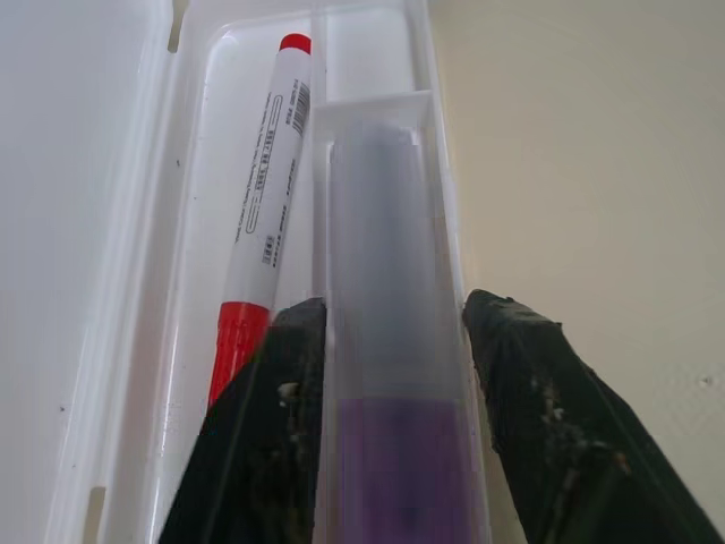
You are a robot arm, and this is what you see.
Q1. Tell me if the purple marker seen at x=391, y=375 is beyond 20 centimeters from the camera. Yes or no?
A1. No

Q2. Tell me if the red marker seen at x=263, y=217 is beyond 5.9 centimeters from the camera. Yes or no?
A2. Yes

Q3. Tell me if the spot at x=432, y=511 is beyond 20 centimeters from the camera. Yes or no?
A3. No

Q4. Tell me if the spot at x=212, y=121 is beyond 20 centimeters from the camera. Yes or no?
A4. No

Q5. Tell me if the spot at x=521, y=129 is beyond 31 centimeters from the camera. Yes or no?
A5. No

Q6. Tell me if the spot at x=572, y=441 is beyond 3.5 centimeters from the camera. Yes or no?
A6. Yes

Q7. Camera-to-spot at x=521, y=504 range? (in centimetres)
A7. 7.4 centimeters

